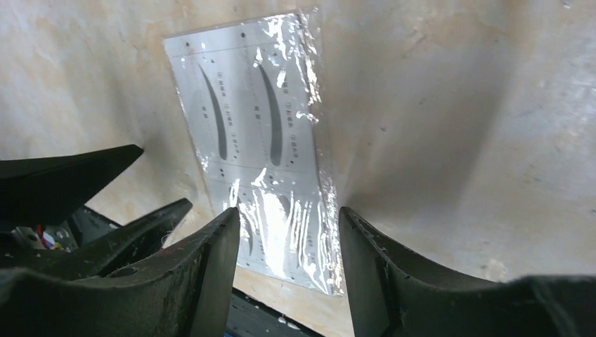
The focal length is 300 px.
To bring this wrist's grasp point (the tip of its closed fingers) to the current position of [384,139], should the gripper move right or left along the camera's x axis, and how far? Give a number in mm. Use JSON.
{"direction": "right", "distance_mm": 39}

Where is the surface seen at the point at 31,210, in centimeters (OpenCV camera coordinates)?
(-15.7, 2.4, 17.7)

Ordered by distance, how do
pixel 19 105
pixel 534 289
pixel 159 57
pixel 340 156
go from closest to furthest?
pixel 534 289, pixel 340 156, pixel 159 57, pixel 19 105

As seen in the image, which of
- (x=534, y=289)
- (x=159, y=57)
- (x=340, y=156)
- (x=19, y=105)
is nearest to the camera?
(x=534, y=289)

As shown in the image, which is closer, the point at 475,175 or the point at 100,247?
the point at 475,175

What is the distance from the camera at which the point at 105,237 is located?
15.8 centimetres

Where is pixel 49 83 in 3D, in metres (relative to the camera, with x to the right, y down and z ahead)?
(-0.200, -0.070, 0.242)

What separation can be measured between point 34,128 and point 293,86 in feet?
1.01

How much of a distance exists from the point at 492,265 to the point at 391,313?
0.08 meters

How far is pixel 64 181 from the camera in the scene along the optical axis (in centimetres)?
18.0

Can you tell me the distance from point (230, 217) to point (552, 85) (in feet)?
0.39

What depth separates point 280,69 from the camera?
133 millimetres

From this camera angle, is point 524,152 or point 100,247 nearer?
point 524,152

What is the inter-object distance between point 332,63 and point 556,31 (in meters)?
0.07

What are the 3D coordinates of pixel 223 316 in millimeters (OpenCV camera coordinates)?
(-28, 55, 113)

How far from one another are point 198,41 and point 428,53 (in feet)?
0.35

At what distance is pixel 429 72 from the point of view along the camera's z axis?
0.10 m

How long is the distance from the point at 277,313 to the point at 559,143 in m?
0.20

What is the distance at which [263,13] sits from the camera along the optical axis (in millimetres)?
125

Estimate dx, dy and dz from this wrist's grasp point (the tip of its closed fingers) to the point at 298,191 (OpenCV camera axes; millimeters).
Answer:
(4, -10, 10)

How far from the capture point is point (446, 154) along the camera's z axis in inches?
4.49

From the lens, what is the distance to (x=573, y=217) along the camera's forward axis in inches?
4.03

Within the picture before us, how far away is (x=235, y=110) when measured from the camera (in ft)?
0.51

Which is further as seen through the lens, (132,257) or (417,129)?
(132,257)

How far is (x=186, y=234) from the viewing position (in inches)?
9.41

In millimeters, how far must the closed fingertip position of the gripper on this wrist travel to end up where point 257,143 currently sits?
40

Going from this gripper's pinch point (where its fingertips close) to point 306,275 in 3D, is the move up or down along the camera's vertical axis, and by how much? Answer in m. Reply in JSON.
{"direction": "down", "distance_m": 0.044}
